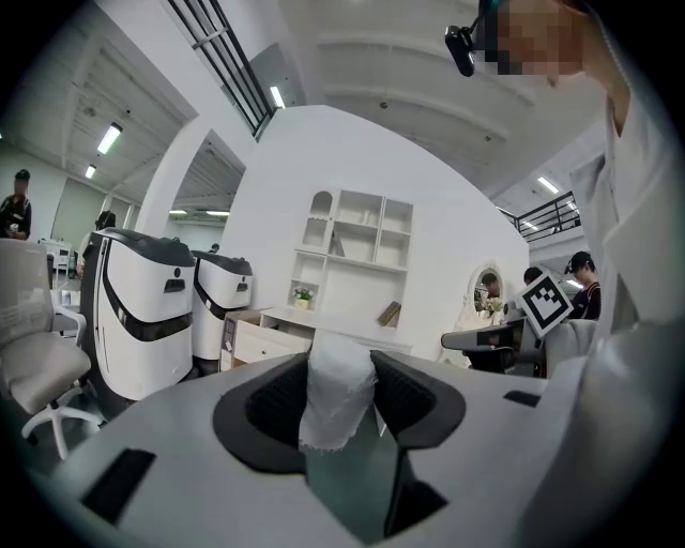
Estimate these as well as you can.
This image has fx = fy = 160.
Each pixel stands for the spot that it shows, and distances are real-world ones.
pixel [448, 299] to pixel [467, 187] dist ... 1.45 meters
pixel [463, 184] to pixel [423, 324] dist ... 1.81 meters
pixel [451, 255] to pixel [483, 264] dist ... 0.44 meters
